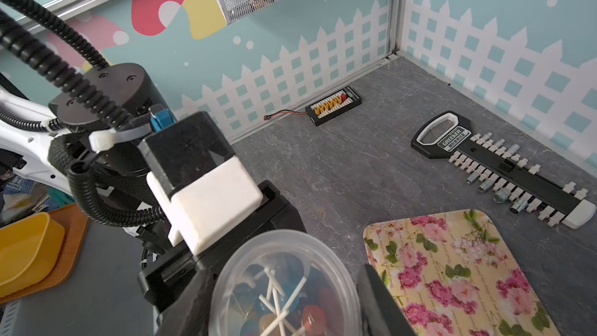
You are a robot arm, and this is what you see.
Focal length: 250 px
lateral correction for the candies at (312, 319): right
